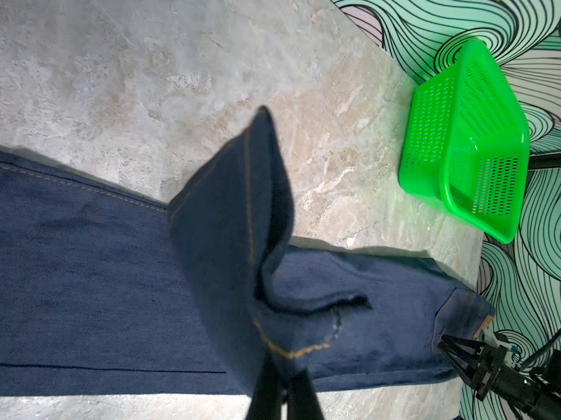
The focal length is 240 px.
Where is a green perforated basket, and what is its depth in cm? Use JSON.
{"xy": [463, 165], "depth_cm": 58.1}
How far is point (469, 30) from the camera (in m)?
0.376
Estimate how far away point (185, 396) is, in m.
0.262
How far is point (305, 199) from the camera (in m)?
0.334
